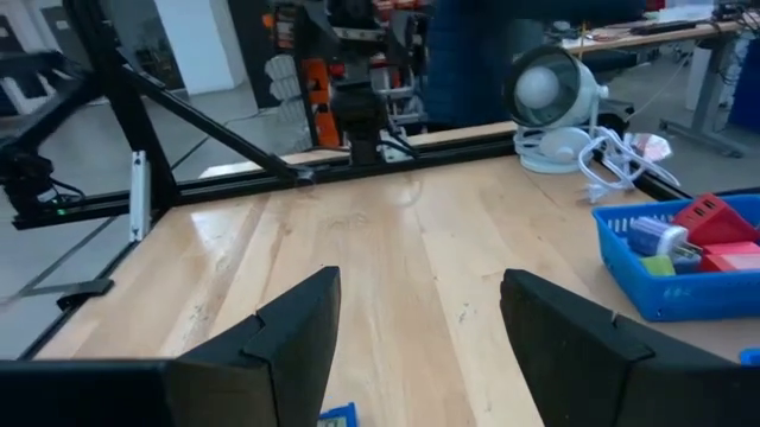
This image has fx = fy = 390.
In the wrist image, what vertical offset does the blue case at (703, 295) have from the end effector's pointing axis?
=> down by 4.3 inches
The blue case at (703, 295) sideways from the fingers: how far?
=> right by 9.4 inches
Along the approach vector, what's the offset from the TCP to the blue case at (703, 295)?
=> 6.3 inches
